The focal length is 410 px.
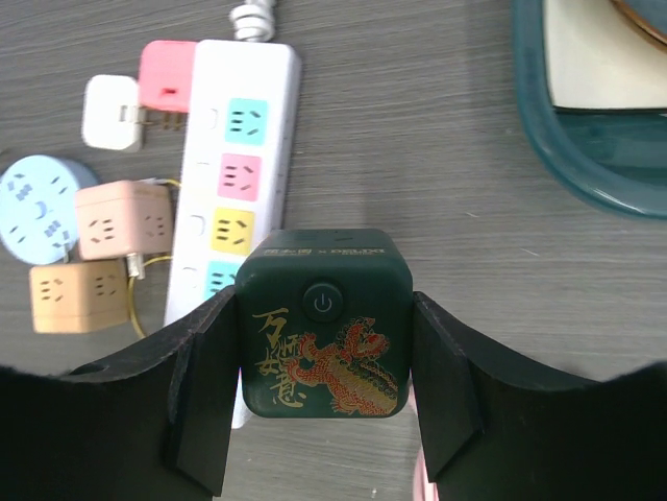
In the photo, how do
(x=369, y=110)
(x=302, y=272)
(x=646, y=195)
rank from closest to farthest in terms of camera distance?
1. (x=302, y=272)
2. (x=646, y=195)
3. (x=369, y=110)

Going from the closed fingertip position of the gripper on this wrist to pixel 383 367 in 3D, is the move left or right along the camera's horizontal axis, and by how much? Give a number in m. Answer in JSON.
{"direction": "right", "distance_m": 0.018}

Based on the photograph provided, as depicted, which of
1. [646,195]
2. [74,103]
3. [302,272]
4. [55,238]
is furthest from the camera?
[74,103]

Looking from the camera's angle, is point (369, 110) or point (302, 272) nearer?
point (302, 272)

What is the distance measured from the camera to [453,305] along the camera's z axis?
303 mm

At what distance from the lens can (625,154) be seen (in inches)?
10.53

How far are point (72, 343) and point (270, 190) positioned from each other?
0.270 meters

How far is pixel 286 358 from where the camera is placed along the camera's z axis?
13.0 centimetres

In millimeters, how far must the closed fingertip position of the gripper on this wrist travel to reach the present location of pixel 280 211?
193

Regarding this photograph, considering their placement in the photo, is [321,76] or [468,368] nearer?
[468,368]

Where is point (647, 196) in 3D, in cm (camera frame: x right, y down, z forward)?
(15.3, -2.6, 19.7)

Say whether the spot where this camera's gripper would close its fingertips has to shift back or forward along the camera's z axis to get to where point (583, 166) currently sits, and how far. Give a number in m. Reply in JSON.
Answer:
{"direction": "forward", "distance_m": 0.055}

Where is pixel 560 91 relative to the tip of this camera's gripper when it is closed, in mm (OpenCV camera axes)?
(127, -105, 73)

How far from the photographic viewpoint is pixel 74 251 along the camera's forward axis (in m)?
0.366

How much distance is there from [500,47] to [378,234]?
0.685ft

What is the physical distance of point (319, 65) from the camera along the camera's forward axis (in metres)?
0.324

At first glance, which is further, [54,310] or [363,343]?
[54,310]

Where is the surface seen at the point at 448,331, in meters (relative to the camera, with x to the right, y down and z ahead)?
(0.028, 0.020, 0.101)

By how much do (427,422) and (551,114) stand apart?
0.585 feet

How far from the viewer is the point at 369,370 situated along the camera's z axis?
0.131 meters

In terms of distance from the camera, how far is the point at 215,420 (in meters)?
0.102

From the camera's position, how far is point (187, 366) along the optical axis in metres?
0.084

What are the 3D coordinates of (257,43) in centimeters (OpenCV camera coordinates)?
(-5.8, -15.5, 30.3)

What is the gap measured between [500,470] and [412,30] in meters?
0.313

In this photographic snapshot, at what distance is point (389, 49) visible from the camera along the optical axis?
30.9 cm

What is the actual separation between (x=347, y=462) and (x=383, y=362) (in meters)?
0.242

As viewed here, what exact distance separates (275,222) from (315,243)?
7.10 inches
